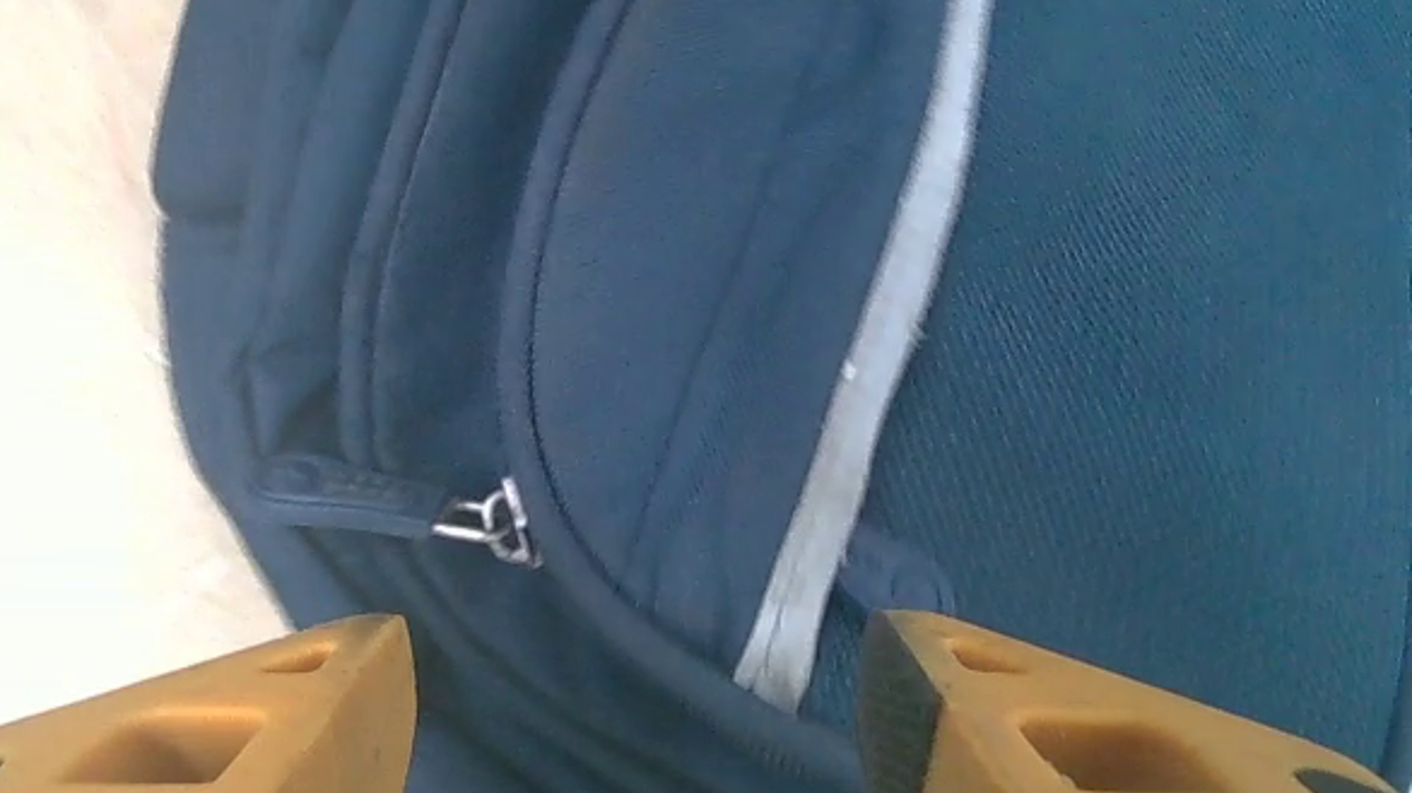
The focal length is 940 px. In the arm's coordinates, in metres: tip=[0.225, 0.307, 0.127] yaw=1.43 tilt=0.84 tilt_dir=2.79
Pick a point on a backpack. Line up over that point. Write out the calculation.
Backpack: pixel (702, 266)
Spot straight below the gripper: (574, 675)
Offset right in the picture ≈ 0.014 m
Offset up in the picture ≈ 0.059 m
Picture right, in the arm's axes = (cos(yaw), sin(yaw)) = (cos(1.43), sin(1.43)) = (0.140, 0.990)
Picture up, in the arm's axes = (-sin(yaw), cos(yaw)) = (-0.990, 0.140)
Move = offset right × picture right + offset up × picture up = 0.014 × (0.140, 0.990) + 0.059 × (-0.990, 0.140) = (-0.056, 0.022) m
New position = tip + move = (0.225, 0.307) + (-0.056, 0.022) = (0.169, 0.329) m
Length of the move = √((-0.056)² + 0.022²) = 0.060 m
Lined up before moving (within 0.02 m)? 0.060 ≥ 0.02, so no
